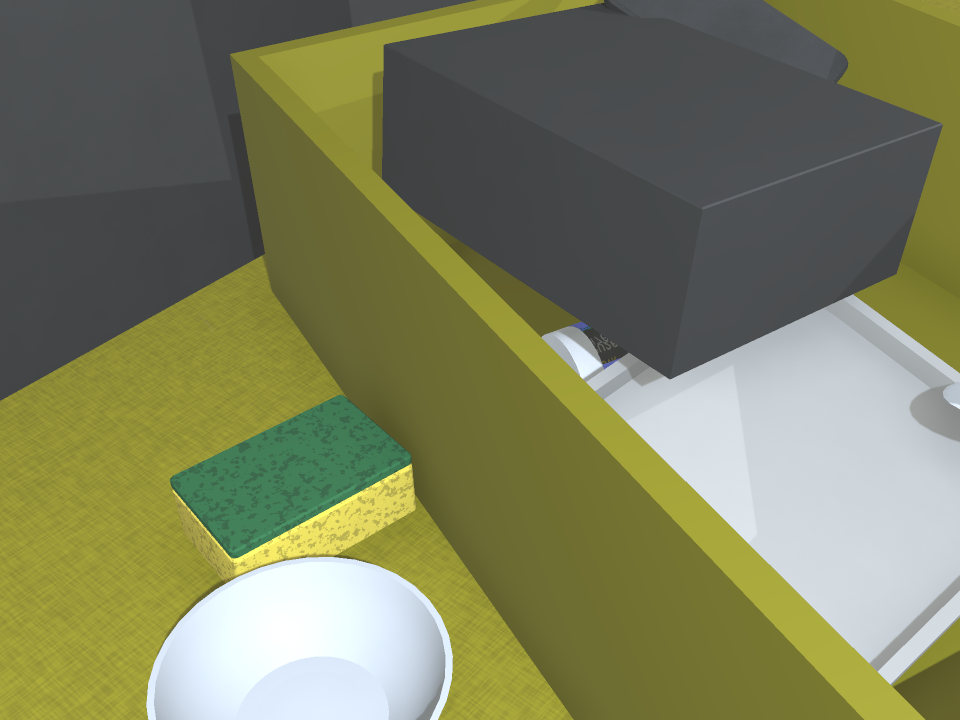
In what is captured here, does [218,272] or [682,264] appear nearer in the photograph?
[682,264]

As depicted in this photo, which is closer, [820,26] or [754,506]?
[754,506]

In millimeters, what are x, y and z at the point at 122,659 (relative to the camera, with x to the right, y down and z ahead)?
(-167, 140, 520)

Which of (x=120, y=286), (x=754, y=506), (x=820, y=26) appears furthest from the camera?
(x=120, y=286)

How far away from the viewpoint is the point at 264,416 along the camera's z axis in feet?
2.163

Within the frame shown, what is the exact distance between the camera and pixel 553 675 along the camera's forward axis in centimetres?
49.1

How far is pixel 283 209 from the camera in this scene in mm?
666

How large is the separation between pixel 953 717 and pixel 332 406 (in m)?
0.335

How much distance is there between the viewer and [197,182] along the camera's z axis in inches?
36.13

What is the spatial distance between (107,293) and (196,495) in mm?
393

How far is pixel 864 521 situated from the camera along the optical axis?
1.754 ft

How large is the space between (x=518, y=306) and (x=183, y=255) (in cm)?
34.3

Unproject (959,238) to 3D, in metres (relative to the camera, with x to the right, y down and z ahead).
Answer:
(0.307, -0.078, 0.710)

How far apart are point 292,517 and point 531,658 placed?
0.132 meters

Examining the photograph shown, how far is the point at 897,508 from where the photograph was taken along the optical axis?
21.25 inches

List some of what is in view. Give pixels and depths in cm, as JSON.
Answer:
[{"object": "box", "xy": [652, 174], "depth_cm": 49.4}]

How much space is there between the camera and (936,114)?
69.6cm

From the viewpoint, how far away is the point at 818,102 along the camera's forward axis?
582 mm
